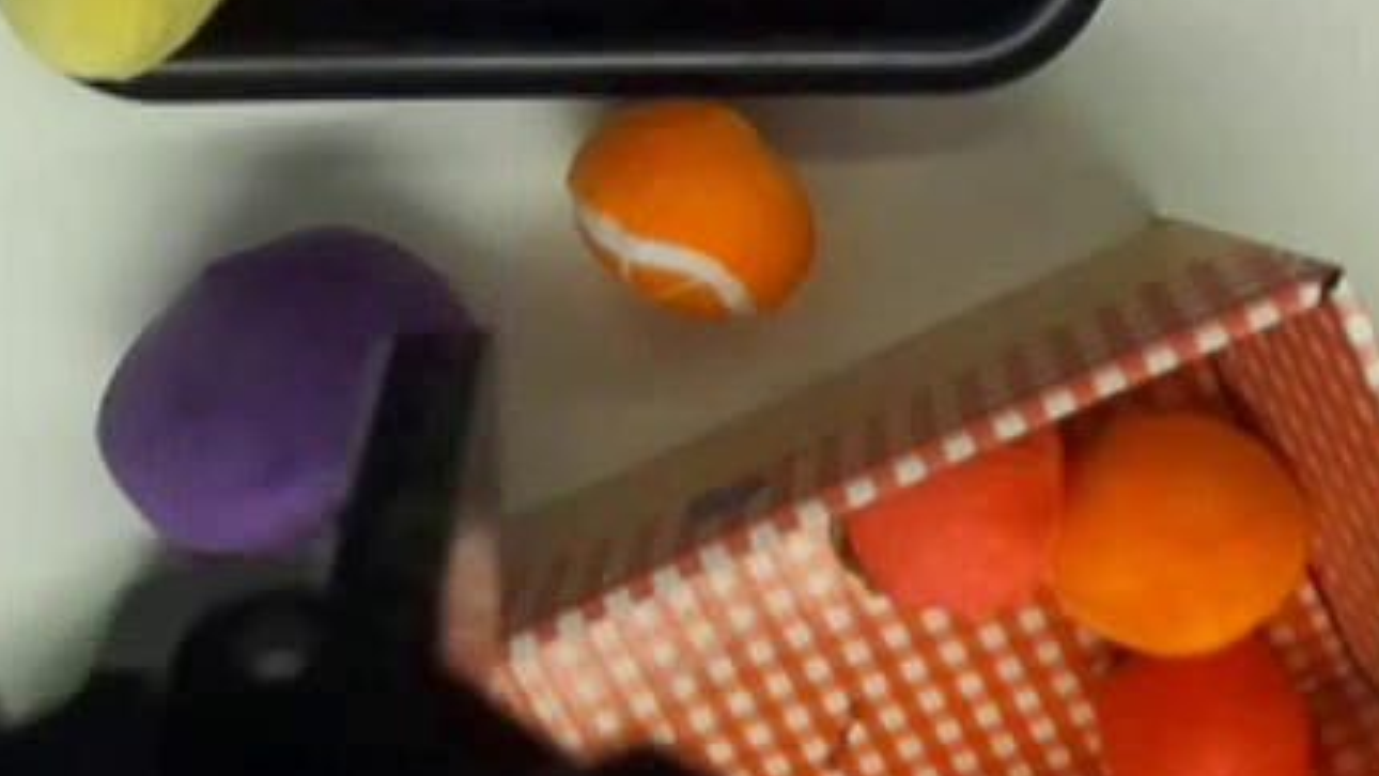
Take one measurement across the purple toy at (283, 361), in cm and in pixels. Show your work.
True span: about 7.9 cm
Edge pixels: (157, 534), (375, 236)
Span in pixels = sqrt((375 - 157)^2 + (534 - 236)^2) = 369 px
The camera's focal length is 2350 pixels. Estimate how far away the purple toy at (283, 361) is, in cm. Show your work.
Depth = focal length * true span / span in pixels = 2350 * 7.9 / 369 = 50.3 cm
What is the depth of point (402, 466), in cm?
13.5
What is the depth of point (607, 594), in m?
0.467
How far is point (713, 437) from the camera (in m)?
0.554
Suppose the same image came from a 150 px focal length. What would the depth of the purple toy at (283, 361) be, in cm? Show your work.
Depth = focal length * true span / span in pixels = 150 * 7.9 / 369 = 3.2 cm
